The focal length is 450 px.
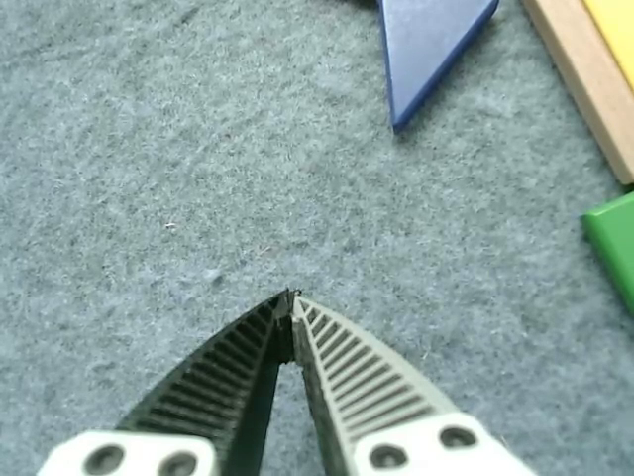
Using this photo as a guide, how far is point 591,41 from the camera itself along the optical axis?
0.121m

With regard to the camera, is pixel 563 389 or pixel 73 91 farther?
pixel 73 91

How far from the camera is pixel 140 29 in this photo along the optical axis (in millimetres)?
166

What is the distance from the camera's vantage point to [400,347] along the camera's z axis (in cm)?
13.3

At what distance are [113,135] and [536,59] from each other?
144 millimetres

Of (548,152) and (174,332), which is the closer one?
(548,152)

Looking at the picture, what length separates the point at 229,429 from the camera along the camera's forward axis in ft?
0.261

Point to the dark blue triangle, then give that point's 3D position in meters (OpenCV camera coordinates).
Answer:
[426,45], at (0.034, -0.059, 0.137)

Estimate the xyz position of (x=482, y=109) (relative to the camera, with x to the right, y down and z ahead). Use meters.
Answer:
(0.050, -0.038, 0.134)

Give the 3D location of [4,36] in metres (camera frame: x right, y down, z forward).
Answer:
(-0.129, -0.083, 0.183)

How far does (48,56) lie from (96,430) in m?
0.143

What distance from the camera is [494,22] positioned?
5.28 inches

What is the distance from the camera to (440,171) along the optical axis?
0.444 ft

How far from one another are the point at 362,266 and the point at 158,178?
79mm

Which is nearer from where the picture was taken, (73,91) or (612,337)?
(612,337)

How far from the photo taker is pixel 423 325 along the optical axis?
0.132 m

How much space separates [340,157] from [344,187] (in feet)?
0.033

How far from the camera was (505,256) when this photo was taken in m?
0.129
